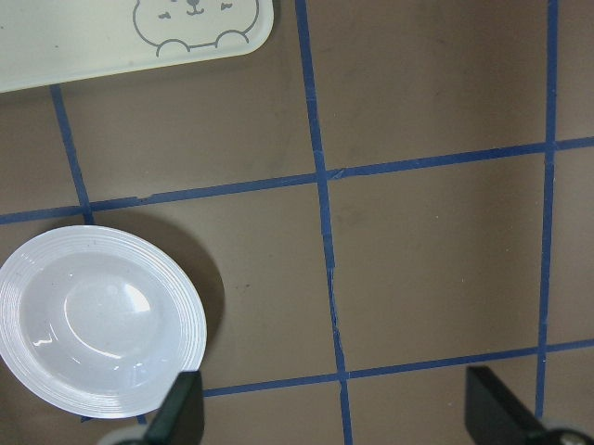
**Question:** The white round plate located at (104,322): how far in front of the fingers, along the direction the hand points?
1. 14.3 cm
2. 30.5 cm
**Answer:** 2

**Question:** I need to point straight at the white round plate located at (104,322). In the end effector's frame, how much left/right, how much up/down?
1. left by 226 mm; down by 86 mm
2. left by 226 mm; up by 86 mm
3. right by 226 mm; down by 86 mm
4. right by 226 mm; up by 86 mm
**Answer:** 1

